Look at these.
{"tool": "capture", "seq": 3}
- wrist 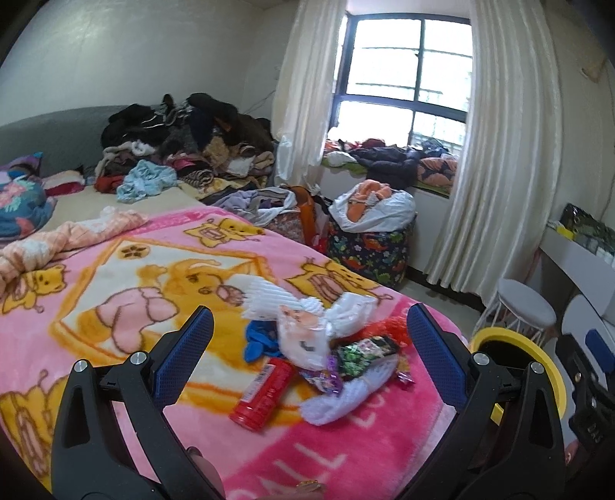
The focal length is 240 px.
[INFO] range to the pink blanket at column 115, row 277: 0.4 m
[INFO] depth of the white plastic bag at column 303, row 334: 0.2 m
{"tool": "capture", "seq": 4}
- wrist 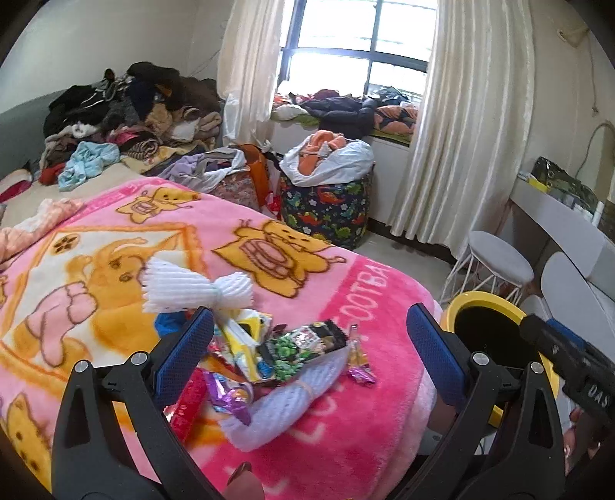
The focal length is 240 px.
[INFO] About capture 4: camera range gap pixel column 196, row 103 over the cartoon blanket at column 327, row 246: 0.9 m
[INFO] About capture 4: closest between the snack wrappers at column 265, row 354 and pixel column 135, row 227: The snack wrappers at column 265, row 354
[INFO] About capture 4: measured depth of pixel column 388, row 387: 0.2 m
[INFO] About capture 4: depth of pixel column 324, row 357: 0.2 m
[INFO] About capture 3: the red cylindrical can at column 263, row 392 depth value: 0.2 m
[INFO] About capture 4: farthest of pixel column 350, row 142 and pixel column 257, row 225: Pixel column 350, row 142
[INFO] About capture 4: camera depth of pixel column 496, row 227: 1.1 m
